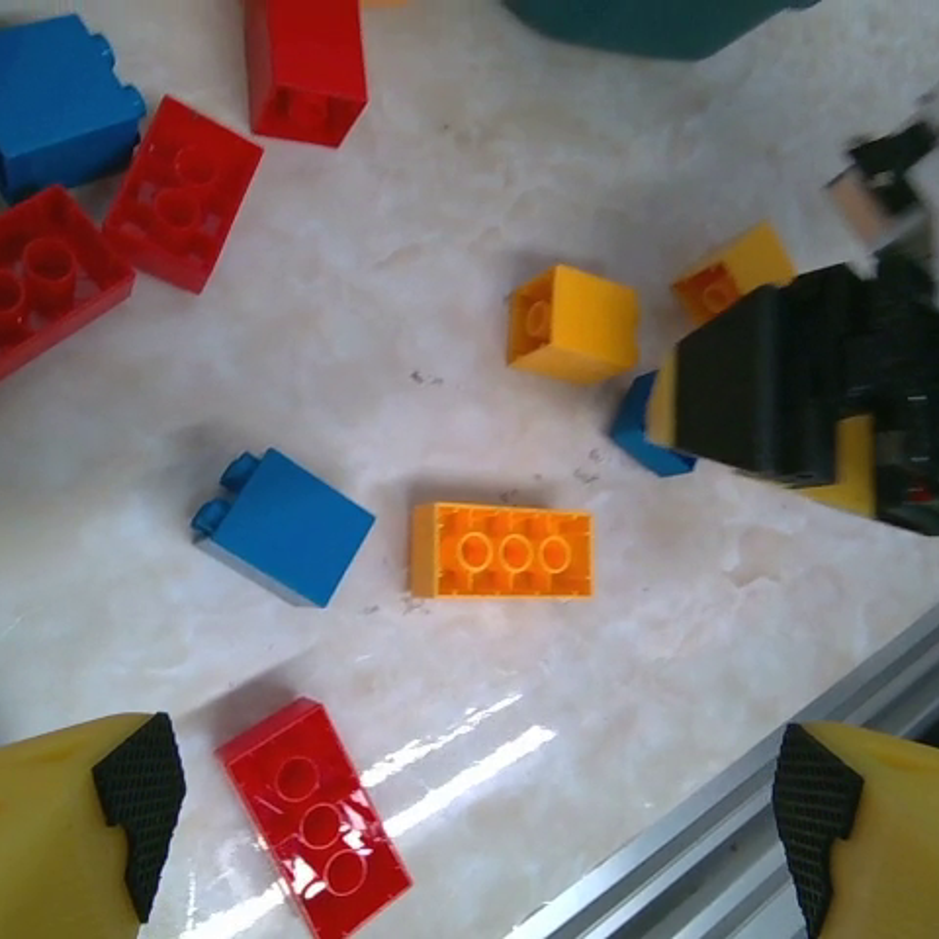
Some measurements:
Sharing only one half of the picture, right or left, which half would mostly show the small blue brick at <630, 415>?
right
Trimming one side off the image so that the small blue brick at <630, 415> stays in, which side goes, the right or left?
left
